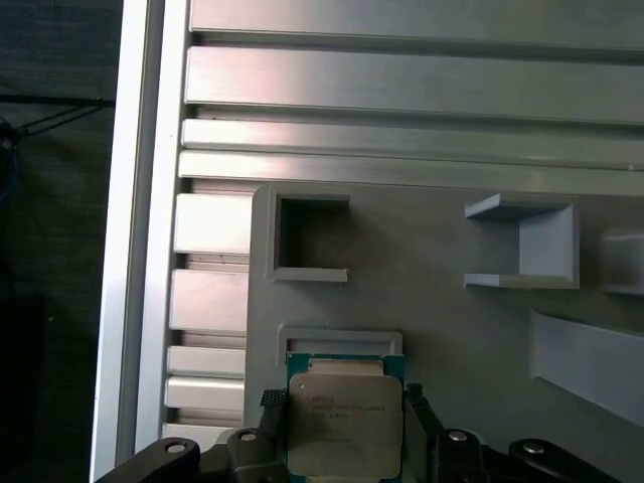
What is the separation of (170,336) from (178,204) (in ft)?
0.228

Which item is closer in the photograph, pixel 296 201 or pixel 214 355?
pixel 296 201

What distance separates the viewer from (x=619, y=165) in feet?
0.680

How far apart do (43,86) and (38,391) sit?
0.843 metres

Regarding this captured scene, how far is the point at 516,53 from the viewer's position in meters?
0.213

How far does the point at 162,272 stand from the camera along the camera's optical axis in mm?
209

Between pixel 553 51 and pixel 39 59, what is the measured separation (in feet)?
4.448

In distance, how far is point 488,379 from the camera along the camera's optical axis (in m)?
0.197

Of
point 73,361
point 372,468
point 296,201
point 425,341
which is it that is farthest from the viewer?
point 73,361

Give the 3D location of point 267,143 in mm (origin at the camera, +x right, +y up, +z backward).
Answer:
(-28, 54, -212)

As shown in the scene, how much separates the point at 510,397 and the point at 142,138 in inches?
9.14

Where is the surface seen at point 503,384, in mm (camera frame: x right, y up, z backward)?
(91, -69, -196)

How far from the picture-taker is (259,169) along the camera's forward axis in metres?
0.211

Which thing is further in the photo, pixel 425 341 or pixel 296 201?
pixel 425 341

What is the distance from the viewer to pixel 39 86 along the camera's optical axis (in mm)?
1111

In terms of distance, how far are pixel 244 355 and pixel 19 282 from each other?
1.167m

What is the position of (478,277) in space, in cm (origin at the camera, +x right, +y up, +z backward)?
(7.2, -1.4, -18.0)

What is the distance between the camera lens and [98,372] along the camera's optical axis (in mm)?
207

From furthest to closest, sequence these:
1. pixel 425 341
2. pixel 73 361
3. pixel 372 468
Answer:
pixel 73 361, pixel 425 341, pixel 372 468

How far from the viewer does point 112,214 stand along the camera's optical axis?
0.210m

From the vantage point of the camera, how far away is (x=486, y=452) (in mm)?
112

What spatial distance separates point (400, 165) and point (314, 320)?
0.092 meters

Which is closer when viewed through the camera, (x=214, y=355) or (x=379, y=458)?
(x=379, y=458)
